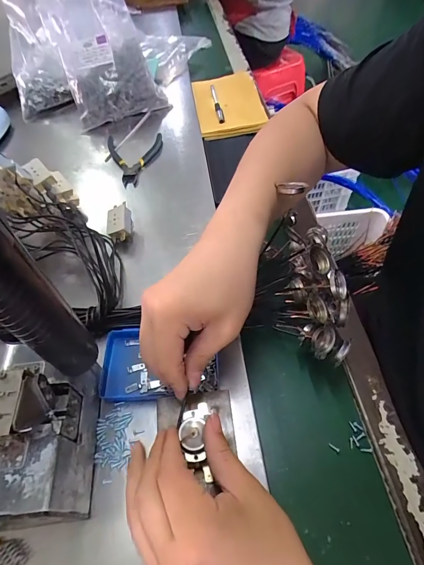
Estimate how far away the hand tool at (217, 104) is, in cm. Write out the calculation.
Opposite edges: (211, 84), (222, 123)
Actual size across the view ~ 7.9 cm
Size in pixels = sqrt((222 - 211)**2 + (123 - 84)**2) = 41 px
Focal length ~ 330 px
Distance = focal length * actual size / size in pixels = 330 * 7.9 / 41 = 63.6 cm
